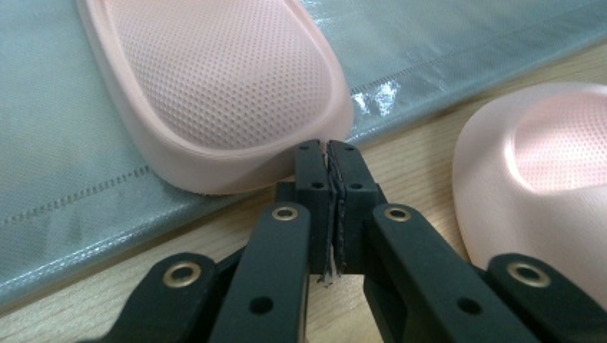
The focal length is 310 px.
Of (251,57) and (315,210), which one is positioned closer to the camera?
(315,210)

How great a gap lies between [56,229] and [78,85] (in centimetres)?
7.0

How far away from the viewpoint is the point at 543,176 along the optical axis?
10.8 cm

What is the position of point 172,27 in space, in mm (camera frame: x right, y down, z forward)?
(-51, -57, 121)

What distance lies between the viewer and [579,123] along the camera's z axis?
119mm

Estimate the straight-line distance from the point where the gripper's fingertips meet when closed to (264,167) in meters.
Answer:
0.02

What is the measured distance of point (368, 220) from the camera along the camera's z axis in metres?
0.08

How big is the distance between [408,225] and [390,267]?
0.01 meters

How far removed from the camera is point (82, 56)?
0.15 metres

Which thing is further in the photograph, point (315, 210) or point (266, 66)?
point (266, 66)

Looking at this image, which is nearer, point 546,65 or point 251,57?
point 251,57

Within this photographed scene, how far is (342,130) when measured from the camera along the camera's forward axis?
0.372 feet

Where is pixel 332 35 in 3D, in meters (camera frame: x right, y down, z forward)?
(0.016, -0.077, 0.174)

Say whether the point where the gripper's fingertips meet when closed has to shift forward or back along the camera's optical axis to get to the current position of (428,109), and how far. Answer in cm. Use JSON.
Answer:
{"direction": "forward", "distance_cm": 4.4}

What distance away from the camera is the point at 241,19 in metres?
0.13

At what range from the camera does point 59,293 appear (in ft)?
0.35

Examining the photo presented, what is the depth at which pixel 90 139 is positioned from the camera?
130 mm

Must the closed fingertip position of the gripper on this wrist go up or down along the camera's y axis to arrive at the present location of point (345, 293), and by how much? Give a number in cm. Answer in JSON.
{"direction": "down", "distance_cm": 5.0}

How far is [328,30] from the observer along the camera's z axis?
0.17m

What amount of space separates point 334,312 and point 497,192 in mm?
71

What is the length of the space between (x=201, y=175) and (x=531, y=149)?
0.12 m

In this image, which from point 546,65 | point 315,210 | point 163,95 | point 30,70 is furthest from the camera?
point 546,65

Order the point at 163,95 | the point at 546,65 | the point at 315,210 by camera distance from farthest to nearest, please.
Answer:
the point at 546,65, the point at 163,95, the point at 315,210

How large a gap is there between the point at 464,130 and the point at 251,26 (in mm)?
98

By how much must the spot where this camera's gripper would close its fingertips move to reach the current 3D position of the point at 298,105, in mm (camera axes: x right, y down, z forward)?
(-7, -19, 5)

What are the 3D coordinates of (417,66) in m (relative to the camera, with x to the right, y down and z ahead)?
(0.062, -0.058, 0.169)
